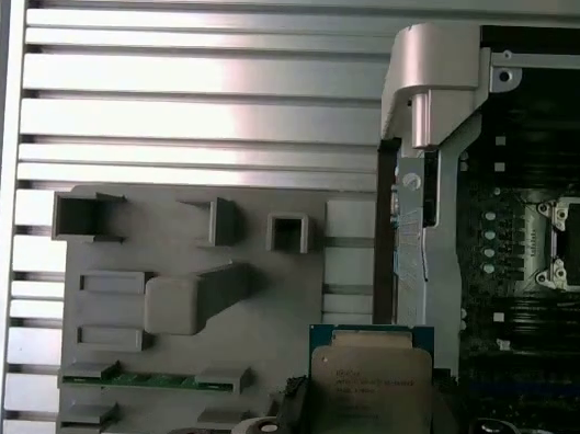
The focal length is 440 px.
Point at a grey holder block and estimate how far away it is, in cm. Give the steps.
Pixel: (179, 301)
Endpoints: (192, 274), (202, 328)
Apparent size = √((202 - 192)² + (328 - 274)²) = 55 px
Real size ≈ 2.9 cm
Depth = focal length × real size / apparent size = 440 × 2.9 / 55 = 23.2 cm
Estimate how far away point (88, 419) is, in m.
0.338
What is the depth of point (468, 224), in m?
0.347
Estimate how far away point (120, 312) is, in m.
0.362
